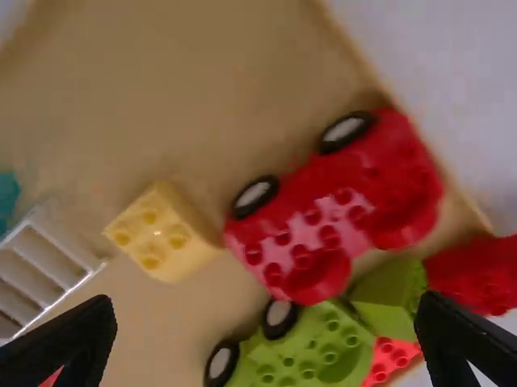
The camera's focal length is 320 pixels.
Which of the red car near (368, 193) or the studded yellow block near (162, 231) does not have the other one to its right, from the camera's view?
The red car.
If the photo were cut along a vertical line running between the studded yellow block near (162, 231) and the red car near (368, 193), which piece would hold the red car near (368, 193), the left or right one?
Right.
